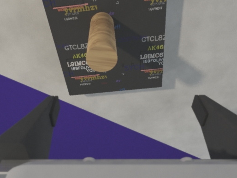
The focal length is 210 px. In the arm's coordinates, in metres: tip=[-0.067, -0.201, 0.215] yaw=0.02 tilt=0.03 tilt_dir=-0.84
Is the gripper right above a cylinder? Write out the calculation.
Cylinder: at (101, 43)
Where the gripper would land: (114, 17)
Error right in the image ≈ -0.015 m
Error up in the image ≈ 0.006 m (measured in the arm's xy plane; from this camera angle, the point appears below the landing spot)
Image right, in the arm's axes = (cos(yaw), sin(yaw)) = (cos(0.02), sin(0.02)) = (1.000, 0.020)
Image up, in the arm's axes = (-sin(yaw), cos(yaw)) = (-0.020, 1.000)
Move = error right × image right + error up × image up = -0.015 × (1.000, 0.020) + 0.006 × (-0.020, 1.000) = (-0.015, 0.006) m
Target = tip + move = (-0.067, -0.201) + (-0.015, 0.006) = (-0.082, -0.195) m
Length of the move = √((-0.015)² + 0.006²) = 0.016 m
Lined up (within 0.02 m)? 0.016 < 0.02, so yes
